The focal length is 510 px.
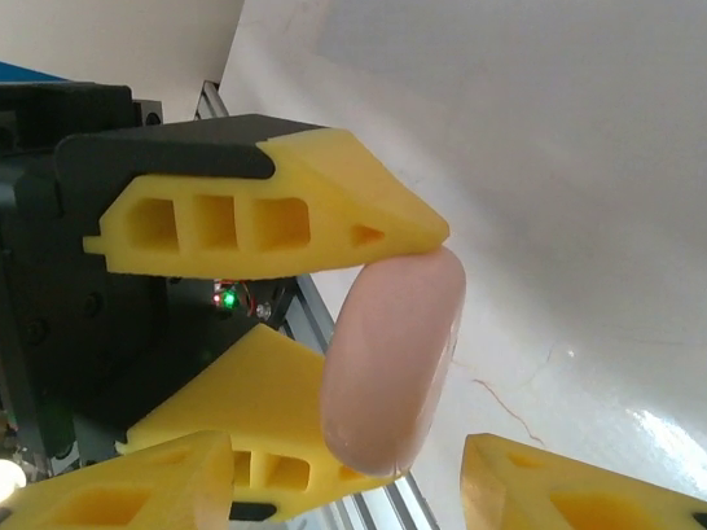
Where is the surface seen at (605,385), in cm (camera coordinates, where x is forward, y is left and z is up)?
(17.2, -8.5, -4.1)

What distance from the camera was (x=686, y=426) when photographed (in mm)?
150

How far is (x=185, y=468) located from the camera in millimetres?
73

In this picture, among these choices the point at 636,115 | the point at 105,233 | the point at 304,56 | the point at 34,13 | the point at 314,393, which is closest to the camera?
the point at 105,233

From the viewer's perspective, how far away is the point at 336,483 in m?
0.11

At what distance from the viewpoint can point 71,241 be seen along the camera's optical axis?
0.10m

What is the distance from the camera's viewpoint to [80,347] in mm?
116

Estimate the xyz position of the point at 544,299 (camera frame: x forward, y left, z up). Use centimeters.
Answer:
(19.6, -7.3, -1.3)

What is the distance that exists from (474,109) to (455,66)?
3.0cm

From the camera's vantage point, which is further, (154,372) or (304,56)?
(304,56)

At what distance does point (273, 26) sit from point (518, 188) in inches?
13.88

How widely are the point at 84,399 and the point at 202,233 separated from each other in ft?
0.19

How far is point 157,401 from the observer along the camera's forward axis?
0.12 meters

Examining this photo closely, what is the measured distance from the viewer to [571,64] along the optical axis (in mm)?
197

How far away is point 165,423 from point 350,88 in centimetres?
27.6

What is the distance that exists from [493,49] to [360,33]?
0.428 ft

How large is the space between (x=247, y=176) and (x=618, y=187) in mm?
141

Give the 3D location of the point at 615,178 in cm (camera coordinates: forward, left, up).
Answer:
(17.7, -9.1, 3.0)

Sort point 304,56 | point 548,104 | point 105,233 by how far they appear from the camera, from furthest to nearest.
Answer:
point 304,56
point 548,104
point 105,233

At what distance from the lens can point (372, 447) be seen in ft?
0.29

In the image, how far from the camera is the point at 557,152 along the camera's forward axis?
0.650 feet

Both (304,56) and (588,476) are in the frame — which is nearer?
(588,476)

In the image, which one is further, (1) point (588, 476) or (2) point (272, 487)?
(2) point (272, 487)
